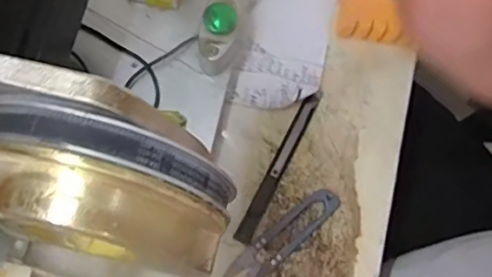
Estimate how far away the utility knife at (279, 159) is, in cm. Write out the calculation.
Edges: (314, 93), (240, 242)
Physical size across the line of sight ~ 12.2 cm
Size in pixels = sqrt((314 - 240)**2 + (242 - 93)**2) = 166 px
Focal length ~ 540 px
Distance = focal length * physical size / size in pixels = 540 * 12.2 / 166 = 39.7 cm
